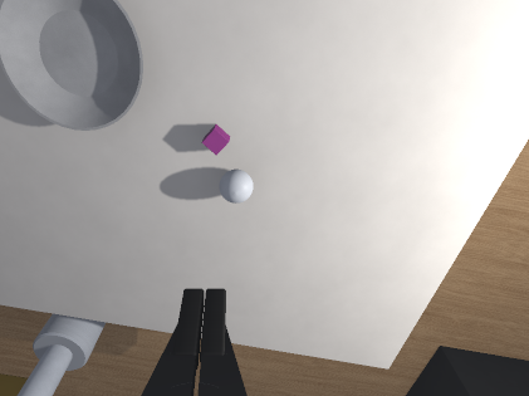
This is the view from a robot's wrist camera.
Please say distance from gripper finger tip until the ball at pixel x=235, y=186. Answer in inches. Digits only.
9.4
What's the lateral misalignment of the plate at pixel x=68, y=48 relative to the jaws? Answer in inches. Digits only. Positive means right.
-6.2
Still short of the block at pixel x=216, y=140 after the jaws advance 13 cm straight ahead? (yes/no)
Yes.
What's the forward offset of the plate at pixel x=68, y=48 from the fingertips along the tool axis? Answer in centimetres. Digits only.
27.5
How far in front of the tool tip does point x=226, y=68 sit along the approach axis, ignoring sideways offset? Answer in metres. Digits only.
0.271
